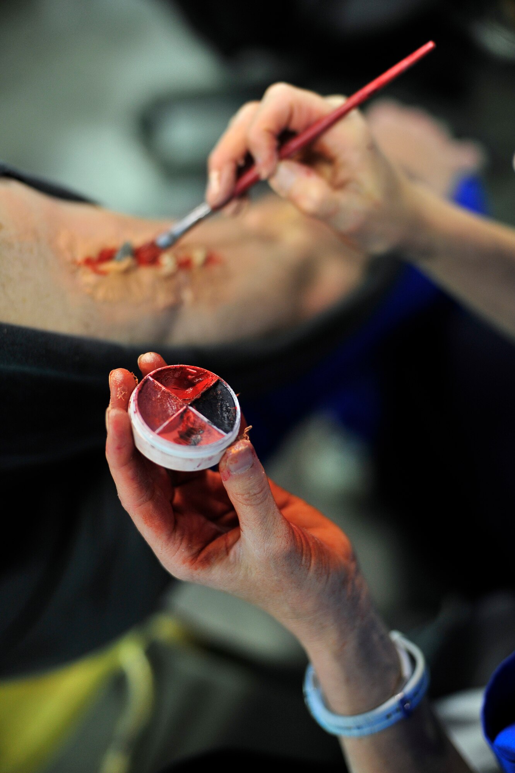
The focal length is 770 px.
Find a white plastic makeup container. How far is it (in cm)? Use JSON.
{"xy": [184, 417], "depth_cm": 31.3}
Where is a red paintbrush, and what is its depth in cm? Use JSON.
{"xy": [295, 144], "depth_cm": 44.8}
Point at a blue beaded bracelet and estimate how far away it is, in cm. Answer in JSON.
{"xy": [383, 711], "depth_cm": 36.7}
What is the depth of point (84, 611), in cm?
47.0
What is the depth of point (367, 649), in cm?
36.4
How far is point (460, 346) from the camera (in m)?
0.634
